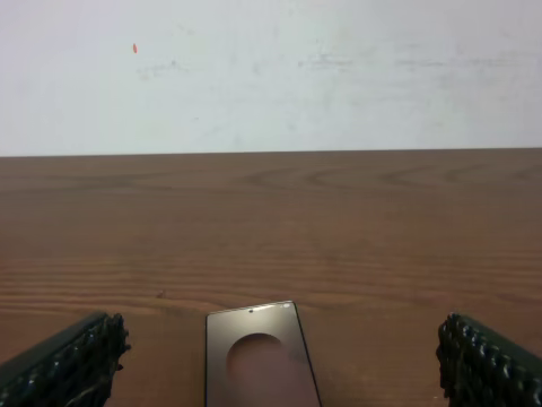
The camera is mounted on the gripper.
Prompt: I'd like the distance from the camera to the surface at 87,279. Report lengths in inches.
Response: About 14.0 inches.

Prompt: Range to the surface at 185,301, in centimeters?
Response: Close to 32.9 centimeters.

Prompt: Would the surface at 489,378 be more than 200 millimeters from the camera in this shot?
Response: no

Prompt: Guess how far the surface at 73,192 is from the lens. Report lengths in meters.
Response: Looks like 0.505 meters.

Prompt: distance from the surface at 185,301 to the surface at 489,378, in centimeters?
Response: The distance is about 28.7 centimeters.

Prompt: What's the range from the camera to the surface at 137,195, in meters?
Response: 0.494 meters or so.

